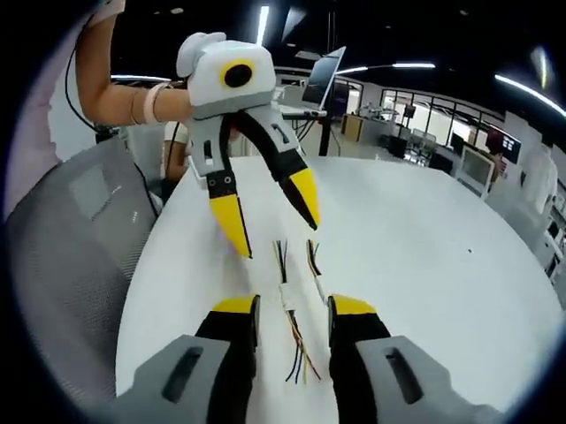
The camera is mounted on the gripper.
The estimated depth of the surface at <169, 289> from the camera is 17.4 centimeters.
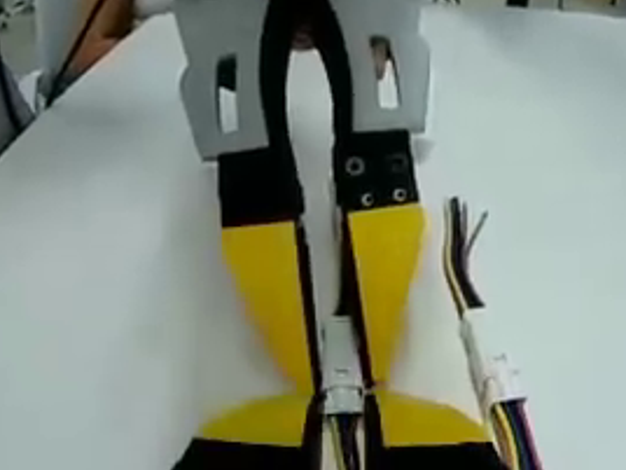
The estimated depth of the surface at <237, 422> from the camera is 9.9 centimeters.
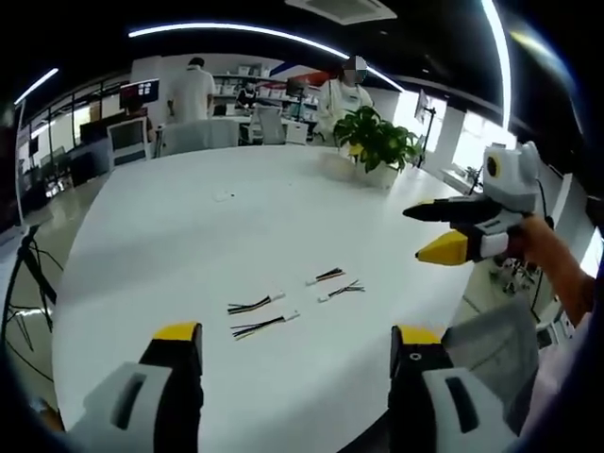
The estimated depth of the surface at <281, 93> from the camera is 468.6 centimeters.
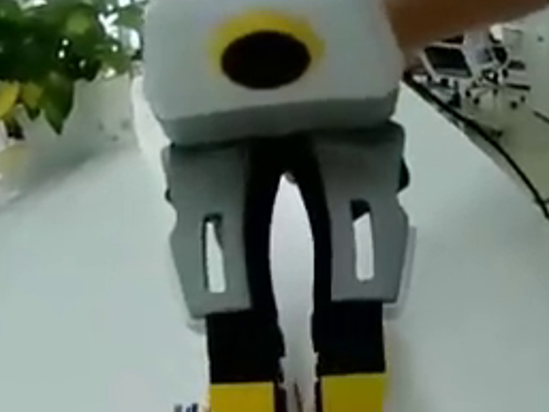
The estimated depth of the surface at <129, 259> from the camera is 34.0 centimeters.
